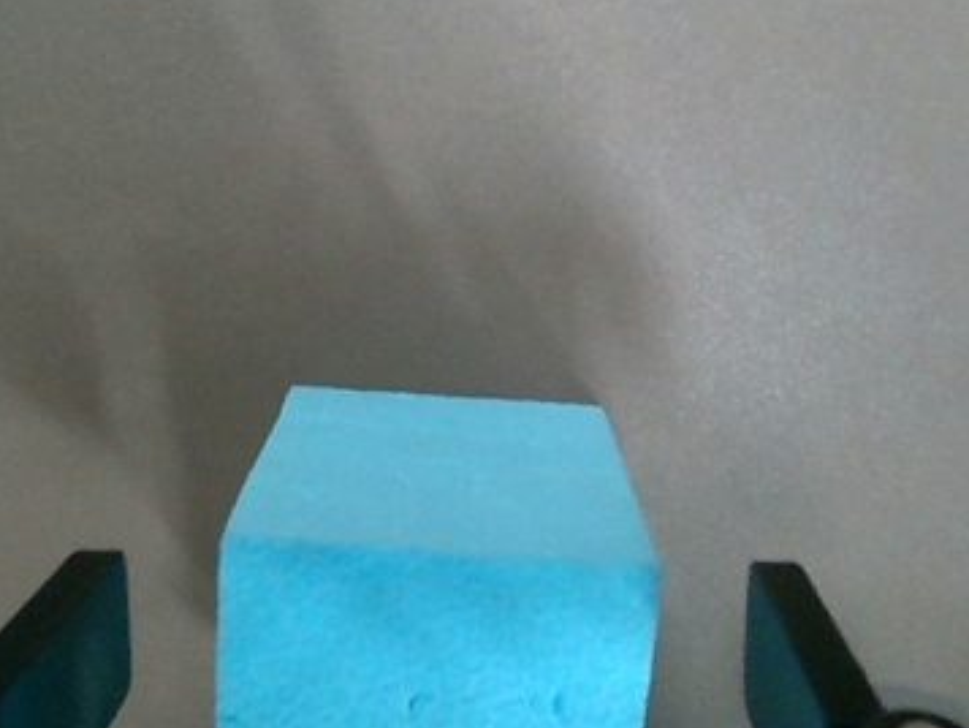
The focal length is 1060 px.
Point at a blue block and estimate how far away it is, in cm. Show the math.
Position in the image: (438, 571)
Endpoints: (221, 621), (652, 636)
Size in the image = √((652 − 221)² + (636 − 621)²) = 431 px
Real size ≈ 5.4 cm
Depth = focal length × real size / size in the image = 1060 × 5.4 / 431 = 13.3 cm
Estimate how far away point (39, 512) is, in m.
0.20
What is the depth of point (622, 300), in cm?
19.5
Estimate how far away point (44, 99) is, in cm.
18.4
